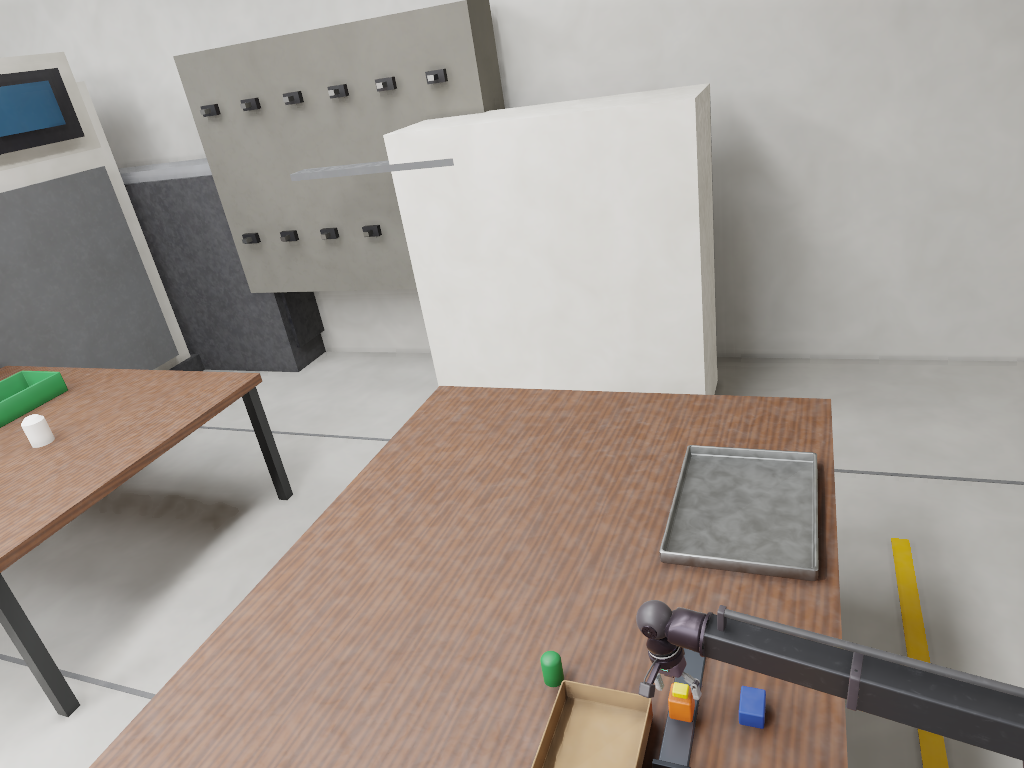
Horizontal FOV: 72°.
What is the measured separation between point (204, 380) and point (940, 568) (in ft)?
11.906

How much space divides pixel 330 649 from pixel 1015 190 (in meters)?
4.167

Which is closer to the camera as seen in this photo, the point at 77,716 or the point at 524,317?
the point at 77,716

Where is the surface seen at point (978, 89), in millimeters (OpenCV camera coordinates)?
(2436, -1538, 3710)

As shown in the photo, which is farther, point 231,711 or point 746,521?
point 746,521

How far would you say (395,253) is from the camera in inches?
193.88

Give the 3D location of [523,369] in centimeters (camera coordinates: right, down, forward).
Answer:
(7.1, -8.9, 436.8)

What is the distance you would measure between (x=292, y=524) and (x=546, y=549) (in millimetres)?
2242

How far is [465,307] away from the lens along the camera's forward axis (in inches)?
169.44

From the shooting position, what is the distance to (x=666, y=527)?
2.021 meters

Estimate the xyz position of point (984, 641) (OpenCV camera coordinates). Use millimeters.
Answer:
(1705, 929, 2564)

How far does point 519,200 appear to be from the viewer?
12.677 ft

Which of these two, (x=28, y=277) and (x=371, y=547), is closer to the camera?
(x=371, y=547)

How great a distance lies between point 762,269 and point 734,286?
0.671 feet

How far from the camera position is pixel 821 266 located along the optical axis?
4.392 m

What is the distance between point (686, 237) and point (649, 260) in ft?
0.750

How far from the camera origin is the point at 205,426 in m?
5.146

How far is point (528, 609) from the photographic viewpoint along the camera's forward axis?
187.3 cm

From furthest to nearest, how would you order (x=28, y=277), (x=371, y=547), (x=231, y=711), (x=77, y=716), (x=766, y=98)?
(x=28, y=277)
(x=766, y=98)
(x=77, y=716)
(x=371, y=547)
(x=231, y=711)

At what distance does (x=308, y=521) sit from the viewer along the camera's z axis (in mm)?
3883

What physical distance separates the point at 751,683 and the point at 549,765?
0.481 m

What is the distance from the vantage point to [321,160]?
478.4 centimetres

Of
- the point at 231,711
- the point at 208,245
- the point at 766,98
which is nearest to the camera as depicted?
the point at 231,711
